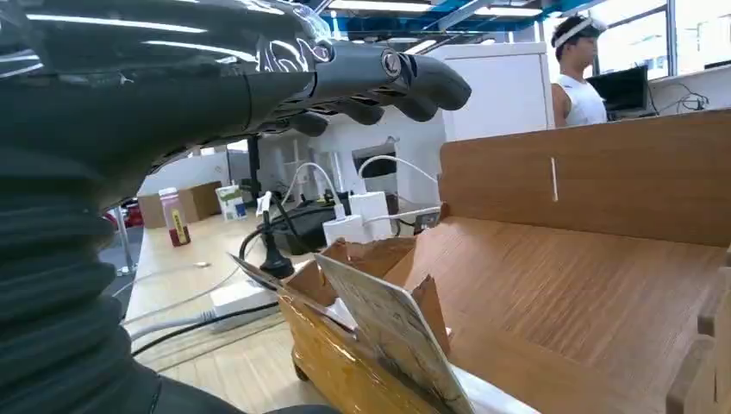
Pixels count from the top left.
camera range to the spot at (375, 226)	40.8 centimetres.
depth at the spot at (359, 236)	39.5 centimetres.
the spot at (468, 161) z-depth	27.9 centimetres.
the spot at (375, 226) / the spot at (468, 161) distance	15.5 centimetres.
